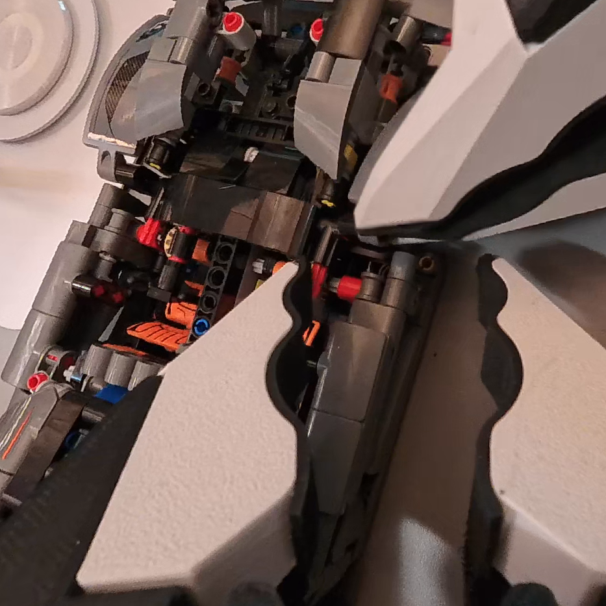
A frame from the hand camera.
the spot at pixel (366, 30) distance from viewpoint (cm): 13.9
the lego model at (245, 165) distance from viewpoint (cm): 16.5
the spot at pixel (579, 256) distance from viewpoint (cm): 15.6
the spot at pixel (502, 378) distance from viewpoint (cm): 9.4
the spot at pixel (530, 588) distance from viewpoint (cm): 5.5
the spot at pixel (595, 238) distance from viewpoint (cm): 15.4
